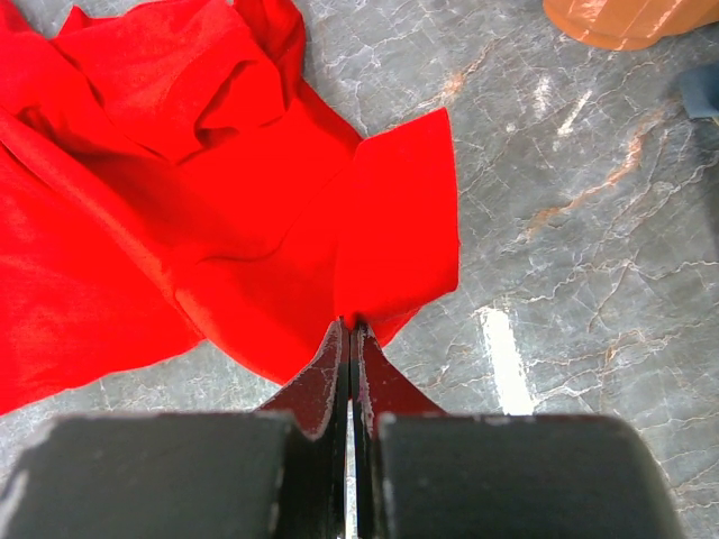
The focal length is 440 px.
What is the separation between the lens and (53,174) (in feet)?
0.926

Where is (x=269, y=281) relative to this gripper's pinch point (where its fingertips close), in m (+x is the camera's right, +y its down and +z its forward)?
(-0.053, -0.014, 0.123)

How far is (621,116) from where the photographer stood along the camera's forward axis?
25.4 cm

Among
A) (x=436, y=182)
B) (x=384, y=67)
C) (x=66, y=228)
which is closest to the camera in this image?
(x=436, y=182)

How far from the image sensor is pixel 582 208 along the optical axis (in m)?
0.258

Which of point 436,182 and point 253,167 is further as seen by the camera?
point 253,167

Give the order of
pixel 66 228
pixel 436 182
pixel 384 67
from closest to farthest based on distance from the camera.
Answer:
pixel 436 182
pixel 384 67
pixel 66 228

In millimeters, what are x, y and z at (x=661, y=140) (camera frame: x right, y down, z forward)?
(175, -75, 250)

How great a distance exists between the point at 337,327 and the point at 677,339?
0.218m

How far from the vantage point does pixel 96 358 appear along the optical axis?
1.036ft

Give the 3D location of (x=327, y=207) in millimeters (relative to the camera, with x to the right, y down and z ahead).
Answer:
(-19, -40, 281)

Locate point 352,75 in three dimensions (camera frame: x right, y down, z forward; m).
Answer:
(-0.003, -0.129, 0.289)

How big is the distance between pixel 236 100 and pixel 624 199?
0.235 m

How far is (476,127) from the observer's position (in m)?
0.271

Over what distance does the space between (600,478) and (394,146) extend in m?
0.131

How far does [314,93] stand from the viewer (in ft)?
0.926

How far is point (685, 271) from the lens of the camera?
0.245 meters

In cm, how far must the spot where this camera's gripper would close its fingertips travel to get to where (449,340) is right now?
13.8

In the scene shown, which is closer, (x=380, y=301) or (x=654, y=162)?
(x=380, y=301)

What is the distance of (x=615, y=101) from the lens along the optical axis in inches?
10.06

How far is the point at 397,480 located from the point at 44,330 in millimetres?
375

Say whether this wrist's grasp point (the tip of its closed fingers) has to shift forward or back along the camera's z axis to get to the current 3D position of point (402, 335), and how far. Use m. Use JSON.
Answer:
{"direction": "forward", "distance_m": 0.128}

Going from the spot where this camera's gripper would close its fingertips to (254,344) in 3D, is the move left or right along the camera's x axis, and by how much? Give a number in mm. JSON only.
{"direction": "left", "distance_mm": 56}

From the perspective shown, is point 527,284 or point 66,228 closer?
point 527,284

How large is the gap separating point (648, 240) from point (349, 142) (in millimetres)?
186

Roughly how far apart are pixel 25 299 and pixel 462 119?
33.8 centimetres

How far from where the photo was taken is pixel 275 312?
0.259 m
